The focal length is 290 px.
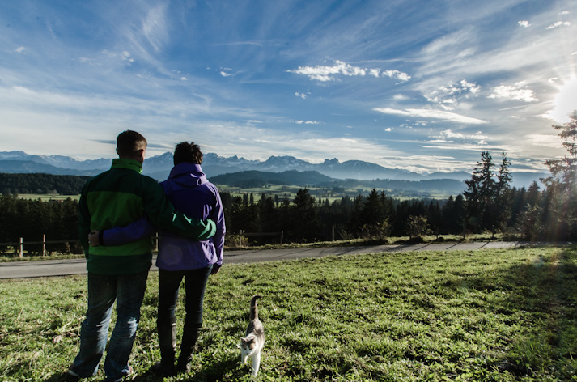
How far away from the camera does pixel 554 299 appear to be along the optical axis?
5626mm

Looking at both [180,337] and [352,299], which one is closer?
[180,337]

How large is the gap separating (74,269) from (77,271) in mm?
690

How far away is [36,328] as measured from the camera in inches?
202

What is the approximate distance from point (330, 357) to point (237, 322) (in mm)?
2060

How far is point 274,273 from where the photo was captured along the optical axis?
9.93 m

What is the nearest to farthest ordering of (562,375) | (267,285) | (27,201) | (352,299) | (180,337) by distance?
1. (562,375)
2. (180,337)
3. (352,299)
4. (267,285)
5. (27,201)

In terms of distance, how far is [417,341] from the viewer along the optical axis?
160 inches

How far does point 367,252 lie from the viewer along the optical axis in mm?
15338

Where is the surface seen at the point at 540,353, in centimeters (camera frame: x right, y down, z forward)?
(319, 206, 342)

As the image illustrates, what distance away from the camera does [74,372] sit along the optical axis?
3314 mm

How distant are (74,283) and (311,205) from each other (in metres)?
37.9

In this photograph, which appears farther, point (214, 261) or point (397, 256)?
point (397, 256)

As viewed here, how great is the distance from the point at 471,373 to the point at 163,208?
151 inches

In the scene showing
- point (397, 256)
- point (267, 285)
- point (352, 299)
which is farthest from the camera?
point (397, 256)

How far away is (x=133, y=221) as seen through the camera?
305 cm

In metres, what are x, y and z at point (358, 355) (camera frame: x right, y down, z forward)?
(0.94, 2.20, 3.78)

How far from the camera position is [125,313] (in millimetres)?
3118

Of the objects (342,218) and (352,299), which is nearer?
(352,299)

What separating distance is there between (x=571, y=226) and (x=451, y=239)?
942cm

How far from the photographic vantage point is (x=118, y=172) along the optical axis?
10.1ft

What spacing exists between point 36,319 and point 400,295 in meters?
7.23

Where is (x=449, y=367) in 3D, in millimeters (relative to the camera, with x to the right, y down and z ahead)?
(1941, 2118, 3324)
